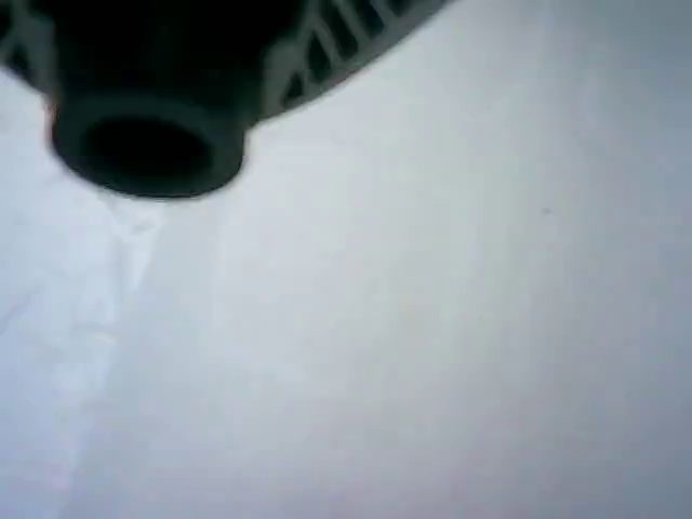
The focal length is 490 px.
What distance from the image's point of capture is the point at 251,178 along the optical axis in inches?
9.66

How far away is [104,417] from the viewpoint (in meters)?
0.266

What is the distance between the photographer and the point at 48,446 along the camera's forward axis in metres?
0.268

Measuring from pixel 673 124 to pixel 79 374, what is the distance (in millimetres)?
335

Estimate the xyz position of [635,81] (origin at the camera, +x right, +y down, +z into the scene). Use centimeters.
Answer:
(13.8, -8.9, 24.3)

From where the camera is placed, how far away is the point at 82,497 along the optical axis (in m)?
0.274

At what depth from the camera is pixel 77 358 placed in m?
0.259

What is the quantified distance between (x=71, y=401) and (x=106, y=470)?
4.4cm

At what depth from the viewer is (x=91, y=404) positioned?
0.867 ft

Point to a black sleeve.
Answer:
(146, 150)

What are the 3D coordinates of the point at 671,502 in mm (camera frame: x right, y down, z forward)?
(187, 145, 289)

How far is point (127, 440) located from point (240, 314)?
0.096m

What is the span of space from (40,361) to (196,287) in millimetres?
92

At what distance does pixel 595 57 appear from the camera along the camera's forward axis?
24.1 cm

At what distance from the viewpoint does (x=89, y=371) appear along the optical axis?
0.260 m
